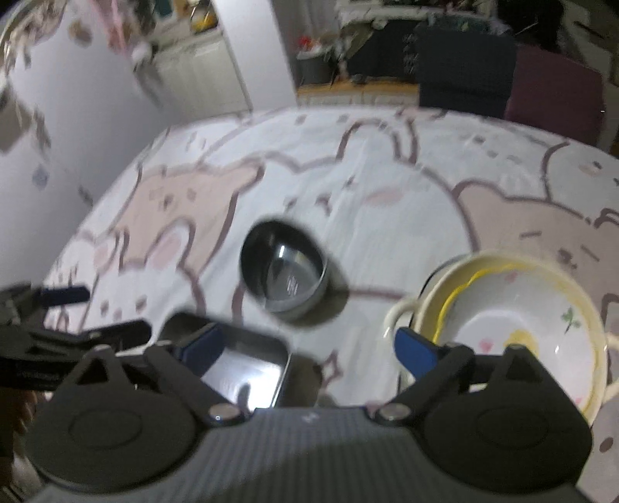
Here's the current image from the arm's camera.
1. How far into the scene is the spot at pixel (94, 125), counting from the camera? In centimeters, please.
approximately 70.2 centimeters
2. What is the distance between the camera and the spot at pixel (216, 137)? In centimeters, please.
approximately 57.3 centimeters
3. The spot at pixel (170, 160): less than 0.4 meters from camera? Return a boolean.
false
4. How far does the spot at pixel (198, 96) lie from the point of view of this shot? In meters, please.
approximately 2.167 meters
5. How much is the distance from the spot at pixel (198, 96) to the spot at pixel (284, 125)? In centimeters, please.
approximately 226.2 centimeters
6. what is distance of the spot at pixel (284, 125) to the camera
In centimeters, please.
approximately 53.2 centimeters
